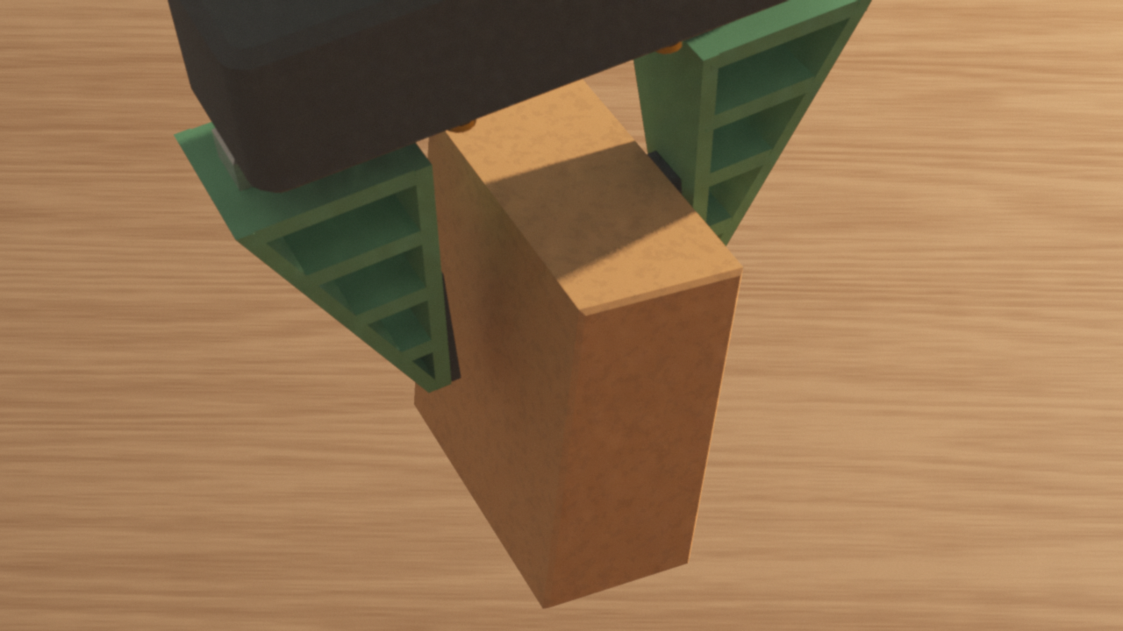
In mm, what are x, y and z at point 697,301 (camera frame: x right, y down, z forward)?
(21, -2, 321)

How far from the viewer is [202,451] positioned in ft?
1.757

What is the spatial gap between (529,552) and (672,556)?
0.026 m

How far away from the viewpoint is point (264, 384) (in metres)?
0.550

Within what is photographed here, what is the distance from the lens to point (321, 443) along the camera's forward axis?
1.764 feet

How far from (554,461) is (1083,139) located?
32.4cm

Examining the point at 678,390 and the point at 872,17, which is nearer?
the point at 678,390

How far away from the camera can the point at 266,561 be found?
51.5 centimetres

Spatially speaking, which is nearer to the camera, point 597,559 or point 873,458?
point 597,559

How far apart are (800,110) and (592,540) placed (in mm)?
80

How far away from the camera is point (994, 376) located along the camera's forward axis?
0.553 metres

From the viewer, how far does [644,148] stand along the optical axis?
0.605 meters

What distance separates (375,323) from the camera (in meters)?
0.327

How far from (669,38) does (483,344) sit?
74 mm

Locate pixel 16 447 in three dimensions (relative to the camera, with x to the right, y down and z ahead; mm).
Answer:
(-142, 34, 536)

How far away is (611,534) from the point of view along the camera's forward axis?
34.8 centimetres

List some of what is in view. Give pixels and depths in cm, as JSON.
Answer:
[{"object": "box", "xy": [577, 342], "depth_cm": 31.4}]

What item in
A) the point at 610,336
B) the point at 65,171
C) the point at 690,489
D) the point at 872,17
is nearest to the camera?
the point at 610,336
